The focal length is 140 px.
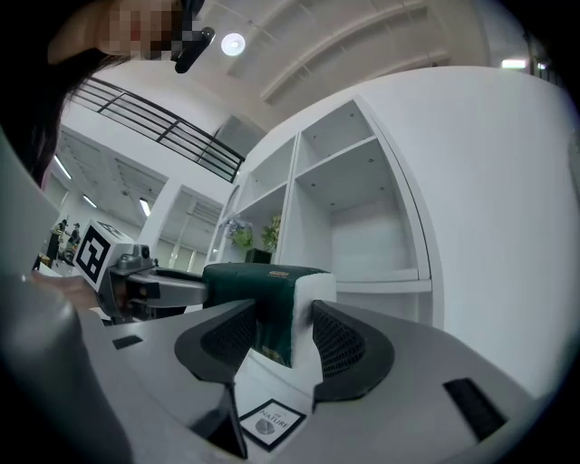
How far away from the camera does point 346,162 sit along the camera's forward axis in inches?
12.91

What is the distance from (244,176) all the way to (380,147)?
79.6 centimetres

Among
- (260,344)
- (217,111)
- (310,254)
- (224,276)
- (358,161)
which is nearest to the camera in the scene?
(260,344)

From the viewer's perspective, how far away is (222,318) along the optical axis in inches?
2.84

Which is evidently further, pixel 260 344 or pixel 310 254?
pixel 310 254

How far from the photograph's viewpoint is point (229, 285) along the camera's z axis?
0.412 feet

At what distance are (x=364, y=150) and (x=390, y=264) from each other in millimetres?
323

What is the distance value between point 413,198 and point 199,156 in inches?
118.93

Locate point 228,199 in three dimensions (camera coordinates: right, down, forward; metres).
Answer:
(-0.437, -0.224, 0.928)

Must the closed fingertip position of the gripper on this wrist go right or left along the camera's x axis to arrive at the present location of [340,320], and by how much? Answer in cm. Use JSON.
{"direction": "right", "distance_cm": 3.8}

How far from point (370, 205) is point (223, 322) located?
0.53 metres

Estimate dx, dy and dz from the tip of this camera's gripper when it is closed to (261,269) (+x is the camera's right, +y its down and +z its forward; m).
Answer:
(-0.019, -0.017, 0.017)

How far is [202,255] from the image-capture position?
5.96 m

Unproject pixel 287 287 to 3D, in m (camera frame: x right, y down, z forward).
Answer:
(-0.001, 0.044, 0.101)

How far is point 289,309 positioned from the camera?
99 mm

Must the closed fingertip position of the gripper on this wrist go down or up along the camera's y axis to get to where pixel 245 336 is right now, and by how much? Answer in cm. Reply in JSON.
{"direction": "down", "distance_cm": 3.5}

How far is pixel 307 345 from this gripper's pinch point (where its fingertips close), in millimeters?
62

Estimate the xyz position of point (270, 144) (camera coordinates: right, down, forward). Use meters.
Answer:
(-0.264, -1.211, 1.725)

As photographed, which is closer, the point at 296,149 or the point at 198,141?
the point at 296,149

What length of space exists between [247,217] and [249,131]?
351.4cm

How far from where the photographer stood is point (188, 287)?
0.425ft

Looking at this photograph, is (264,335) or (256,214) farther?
(256,214)

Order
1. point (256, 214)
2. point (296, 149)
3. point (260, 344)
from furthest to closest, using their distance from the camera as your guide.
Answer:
point (256, 214)
point (296, 149)
point (260, 344)

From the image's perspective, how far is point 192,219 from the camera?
2935 mm

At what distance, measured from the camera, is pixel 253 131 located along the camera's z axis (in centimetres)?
302.5

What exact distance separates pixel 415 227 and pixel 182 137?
337.4 centimetres

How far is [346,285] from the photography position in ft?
0.64
